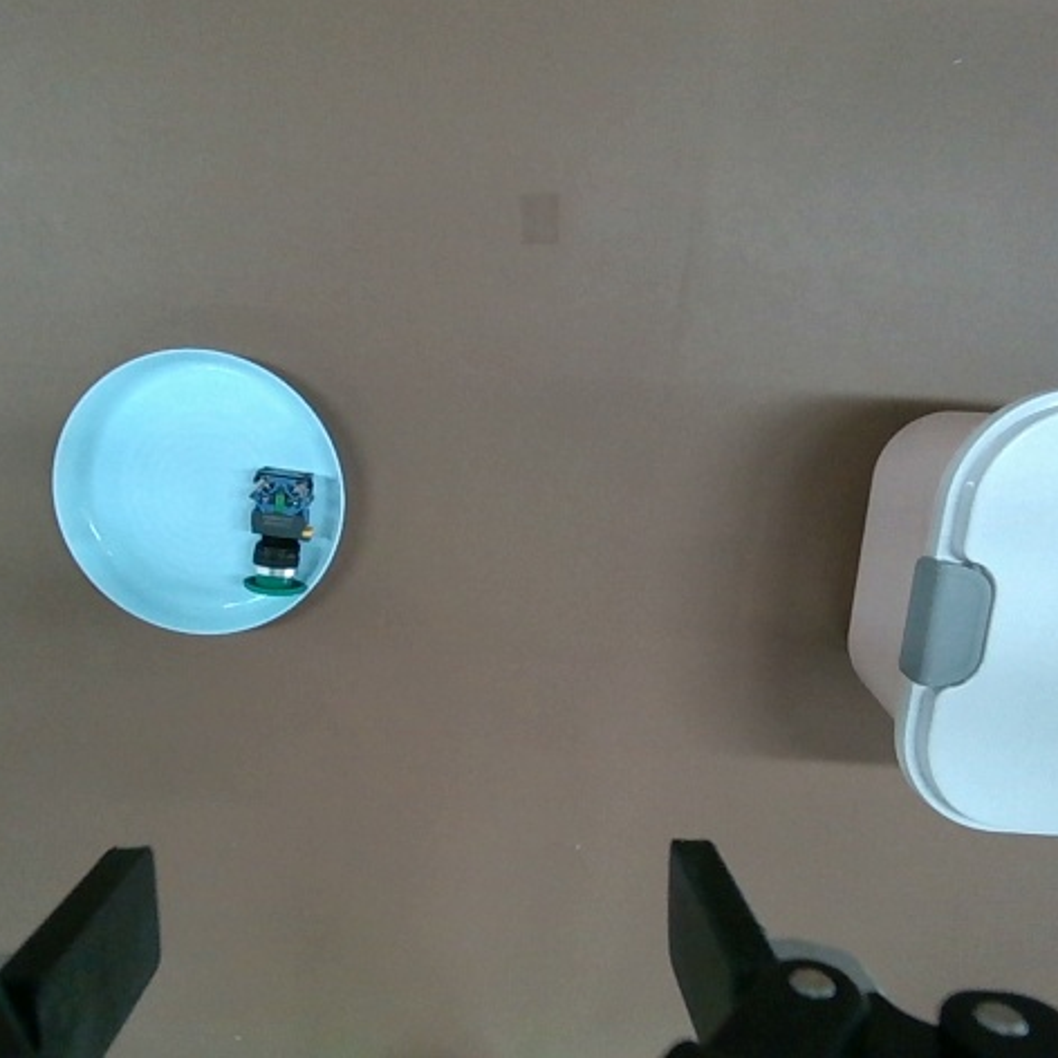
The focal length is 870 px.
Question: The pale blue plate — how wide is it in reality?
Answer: Approximately 18.5 centimeters.

